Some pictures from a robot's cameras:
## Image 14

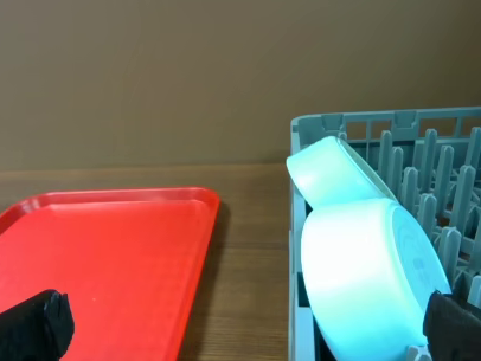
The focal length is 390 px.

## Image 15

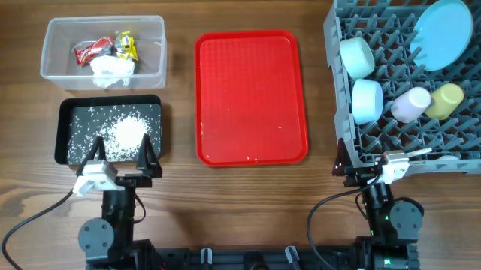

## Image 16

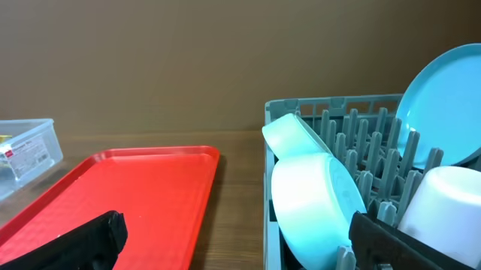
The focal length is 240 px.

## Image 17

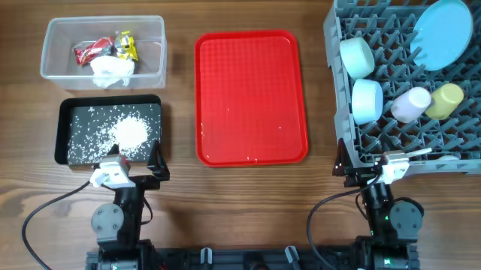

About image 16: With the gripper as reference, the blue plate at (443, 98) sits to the right.
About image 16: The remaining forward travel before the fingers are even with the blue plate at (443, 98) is 11.8 inches.
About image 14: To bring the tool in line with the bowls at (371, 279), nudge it right.
